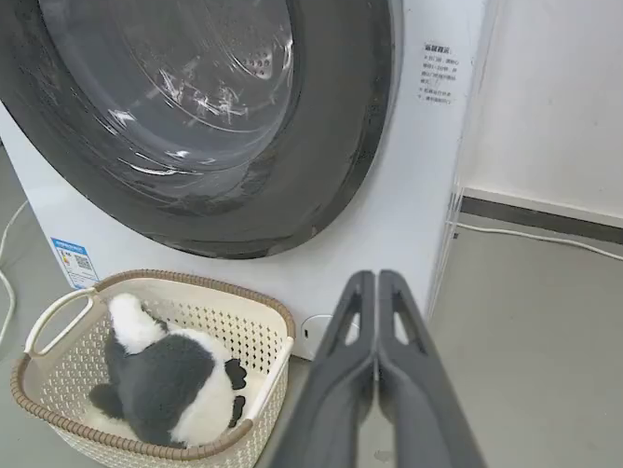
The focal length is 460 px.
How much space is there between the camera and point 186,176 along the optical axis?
0.548 meters

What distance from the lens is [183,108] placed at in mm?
574

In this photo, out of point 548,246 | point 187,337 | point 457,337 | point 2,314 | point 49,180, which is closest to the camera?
point 187,337

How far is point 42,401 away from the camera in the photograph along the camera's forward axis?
0.566 meters

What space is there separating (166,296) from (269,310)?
0.533ft

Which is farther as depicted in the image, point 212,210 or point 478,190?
point 478,190

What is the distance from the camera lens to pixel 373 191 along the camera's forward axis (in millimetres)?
472

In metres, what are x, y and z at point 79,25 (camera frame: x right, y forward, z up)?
(-0.255, 0.547, 0.231)

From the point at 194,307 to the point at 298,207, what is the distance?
29.5 cm

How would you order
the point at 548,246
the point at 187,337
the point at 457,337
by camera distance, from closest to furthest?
the point at 187,337 → the point at 457,337 → the point at 548,246

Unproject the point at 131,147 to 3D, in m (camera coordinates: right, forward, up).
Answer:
(-0.211, 0.576, 0.102)

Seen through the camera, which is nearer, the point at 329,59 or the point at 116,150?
the point at 329,59

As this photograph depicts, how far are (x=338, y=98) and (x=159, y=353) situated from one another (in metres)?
0.396

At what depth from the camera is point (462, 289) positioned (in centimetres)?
85.2

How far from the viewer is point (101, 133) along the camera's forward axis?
0.573 meters

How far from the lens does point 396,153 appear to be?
43.8 cm

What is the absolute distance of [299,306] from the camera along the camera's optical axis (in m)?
0.622

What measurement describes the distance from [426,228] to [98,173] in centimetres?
39.1

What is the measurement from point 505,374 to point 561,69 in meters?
0.559

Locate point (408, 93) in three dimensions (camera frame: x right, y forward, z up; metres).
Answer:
(0.085, 0.402, 0.123)

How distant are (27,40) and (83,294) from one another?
305 mm

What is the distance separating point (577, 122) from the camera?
2.761 feet

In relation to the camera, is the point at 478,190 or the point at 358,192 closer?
the point at 358,192
